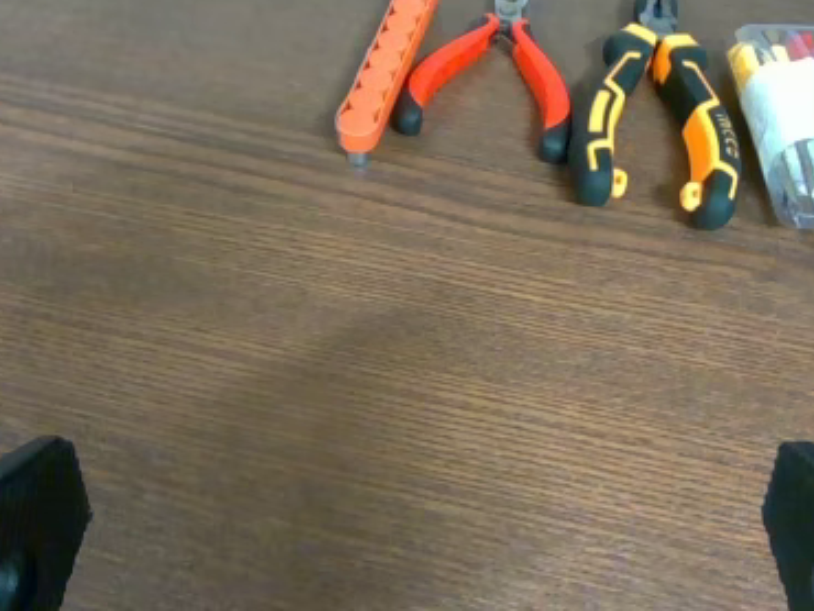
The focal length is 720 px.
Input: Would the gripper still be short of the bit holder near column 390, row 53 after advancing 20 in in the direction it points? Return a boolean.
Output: false
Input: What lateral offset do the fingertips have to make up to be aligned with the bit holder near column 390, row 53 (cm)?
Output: 1.3 cm to the left
